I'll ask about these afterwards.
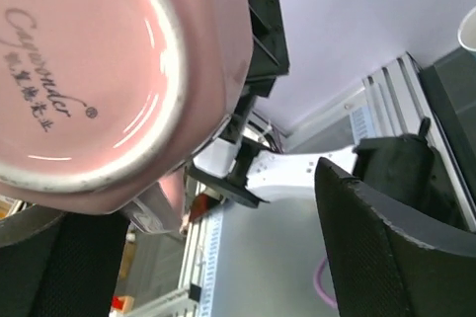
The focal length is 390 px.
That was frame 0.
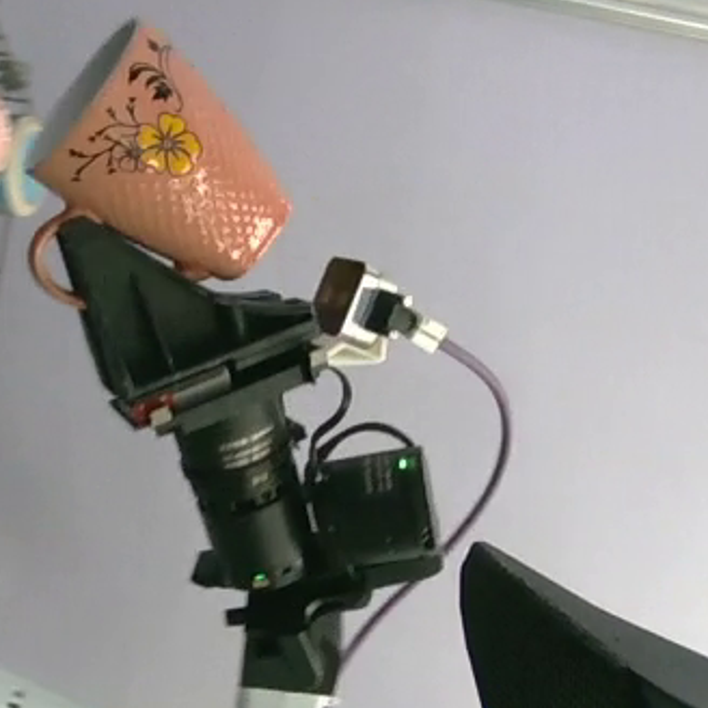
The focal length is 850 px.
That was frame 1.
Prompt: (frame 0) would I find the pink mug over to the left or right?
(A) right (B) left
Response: B

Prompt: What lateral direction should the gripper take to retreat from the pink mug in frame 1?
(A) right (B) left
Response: A

